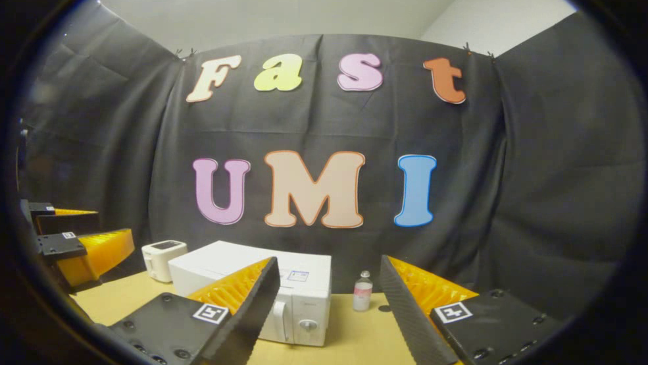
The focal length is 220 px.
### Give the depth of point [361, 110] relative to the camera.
approx. 75.0 cm

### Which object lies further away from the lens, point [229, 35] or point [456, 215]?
point [229, 35]

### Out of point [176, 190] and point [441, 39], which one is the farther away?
point [441, 39]

